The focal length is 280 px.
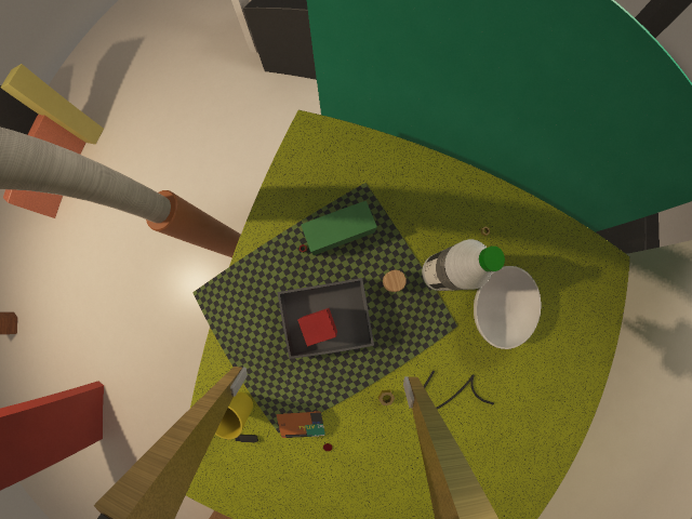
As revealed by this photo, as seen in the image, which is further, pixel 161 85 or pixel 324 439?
pixel 161 85

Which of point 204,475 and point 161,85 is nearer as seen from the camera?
point 204,475

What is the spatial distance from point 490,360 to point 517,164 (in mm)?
505

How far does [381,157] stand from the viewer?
52.1 cm

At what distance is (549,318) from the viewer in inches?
18.93

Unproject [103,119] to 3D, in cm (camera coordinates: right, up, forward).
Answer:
(-194.6, 112.3, 141.4)

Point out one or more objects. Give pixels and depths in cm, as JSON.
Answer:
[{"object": "block", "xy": [318, 327], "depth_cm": 41.1}, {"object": "cup", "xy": [230, 418], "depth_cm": 42.2}, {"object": "tray", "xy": [342, 313], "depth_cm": 47.9}, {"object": "bottle", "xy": [462, 266], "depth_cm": 33.4}, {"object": "cylinder", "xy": [394, 280], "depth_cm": 46.1}, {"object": "card", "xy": [301, 424], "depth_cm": 45.4}]

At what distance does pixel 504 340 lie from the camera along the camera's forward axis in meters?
0.45

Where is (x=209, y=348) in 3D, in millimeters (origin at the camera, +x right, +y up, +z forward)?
(-264, -172, 473)

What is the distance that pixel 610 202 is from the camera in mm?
523

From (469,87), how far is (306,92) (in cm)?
123.6

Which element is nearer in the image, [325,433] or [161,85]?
[325,433]

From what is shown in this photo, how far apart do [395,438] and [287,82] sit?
5.780 ft

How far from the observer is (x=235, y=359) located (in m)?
0.47

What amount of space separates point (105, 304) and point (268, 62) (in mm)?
1779

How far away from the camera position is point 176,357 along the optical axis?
3.984 feet

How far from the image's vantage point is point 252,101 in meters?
1.40

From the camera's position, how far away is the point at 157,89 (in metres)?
1.43
